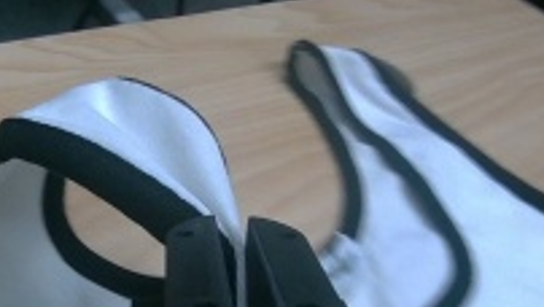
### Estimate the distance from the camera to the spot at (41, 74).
The spot at (41, 74) sits about 25.9 cm away.

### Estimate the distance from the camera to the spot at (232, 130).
The spot at (232, 130) sits about 27.4 cm away.

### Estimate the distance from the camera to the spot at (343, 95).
The spot at (343, 95) sits about 31.1 cm away.

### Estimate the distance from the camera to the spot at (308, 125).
The spot at (308, 125) sits about 29.7 cm away.

